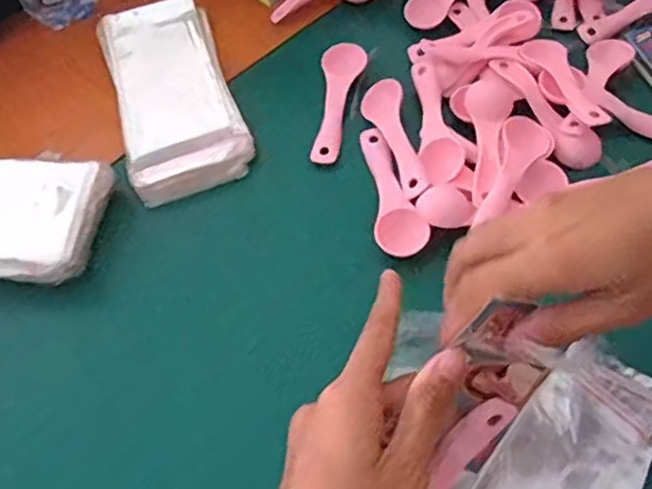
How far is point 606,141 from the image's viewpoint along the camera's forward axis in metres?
0.474

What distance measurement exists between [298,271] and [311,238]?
2.4 cm

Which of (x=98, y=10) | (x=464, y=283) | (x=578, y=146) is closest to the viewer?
(x=464, y=283)

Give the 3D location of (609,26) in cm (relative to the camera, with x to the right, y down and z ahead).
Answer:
(23.6, -18.0, 51.6)

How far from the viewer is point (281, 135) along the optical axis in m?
0.519

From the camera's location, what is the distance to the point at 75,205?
47.0 centimetres

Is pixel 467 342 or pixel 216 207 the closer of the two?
pixel 467 342

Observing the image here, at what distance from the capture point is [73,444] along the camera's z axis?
463 millimetres

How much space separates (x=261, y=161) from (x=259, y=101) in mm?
60

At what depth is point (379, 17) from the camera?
568mm

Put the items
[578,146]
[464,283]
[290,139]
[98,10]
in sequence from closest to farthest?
[464,283] < [578,146] < [290,139] < [98,10]

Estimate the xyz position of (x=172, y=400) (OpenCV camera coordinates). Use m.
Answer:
(-0.096, 0.095, 0.470)

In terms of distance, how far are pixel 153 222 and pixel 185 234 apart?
0.026 meters

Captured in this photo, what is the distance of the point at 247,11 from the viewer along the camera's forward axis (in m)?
0.590

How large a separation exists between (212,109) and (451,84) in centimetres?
18.7

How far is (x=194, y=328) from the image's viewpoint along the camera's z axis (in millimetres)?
481

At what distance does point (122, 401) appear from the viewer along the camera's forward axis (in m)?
0.471

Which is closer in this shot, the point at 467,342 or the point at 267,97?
the point at 467,342

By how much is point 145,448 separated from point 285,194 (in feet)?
0.605

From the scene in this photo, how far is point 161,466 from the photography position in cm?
46.0

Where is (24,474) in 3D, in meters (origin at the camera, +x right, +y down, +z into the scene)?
(-0.178, 0.132, 0.456)

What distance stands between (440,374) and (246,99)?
1.090ft
